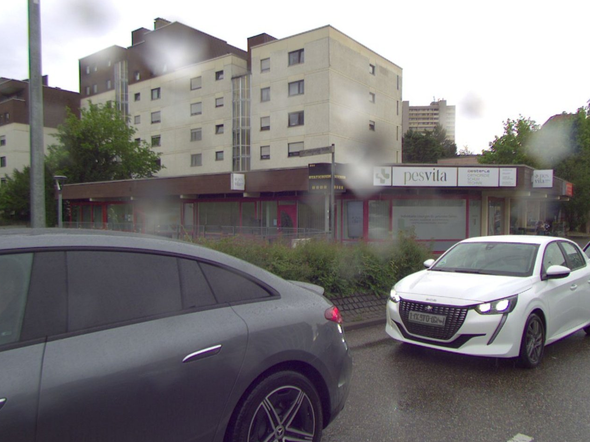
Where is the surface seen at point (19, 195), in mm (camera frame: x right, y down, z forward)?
(-35429, -3231, 58398)

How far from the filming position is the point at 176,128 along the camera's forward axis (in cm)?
5265

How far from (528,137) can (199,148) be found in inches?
1272

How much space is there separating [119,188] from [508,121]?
37160mm

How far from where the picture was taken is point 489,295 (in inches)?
201

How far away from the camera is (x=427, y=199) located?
2228 centimetres

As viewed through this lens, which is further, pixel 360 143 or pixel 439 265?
pixel 360 143

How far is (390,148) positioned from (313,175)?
35.3 meters

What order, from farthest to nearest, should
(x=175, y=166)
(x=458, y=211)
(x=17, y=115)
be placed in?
1. (x=17, y=115)
2. (x=175, y=166)
3. (x=458, y=211)

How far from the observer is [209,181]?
26.0 metres

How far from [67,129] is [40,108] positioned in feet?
121

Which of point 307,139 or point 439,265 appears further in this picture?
point 307,139

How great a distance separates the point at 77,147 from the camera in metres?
37.8

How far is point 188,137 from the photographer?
51455 mm

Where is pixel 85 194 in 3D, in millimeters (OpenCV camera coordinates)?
(-15552, -1930, 33839)

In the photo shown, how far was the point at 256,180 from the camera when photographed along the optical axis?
24.0 metres

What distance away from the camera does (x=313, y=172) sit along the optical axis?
16896 mm

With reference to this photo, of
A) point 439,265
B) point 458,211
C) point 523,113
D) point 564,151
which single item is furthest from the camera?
point 523,113

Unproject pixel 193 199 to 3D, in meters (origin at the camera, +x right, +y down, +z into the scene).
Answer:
(-6.32, -1.29, 28.56)

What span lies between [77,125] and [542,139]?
41.5 metres

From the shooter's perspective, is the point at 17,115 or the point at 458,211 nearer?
the point at 458,211

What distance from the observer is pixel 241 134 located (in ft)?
150

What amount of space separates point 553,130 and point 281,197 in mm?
30387
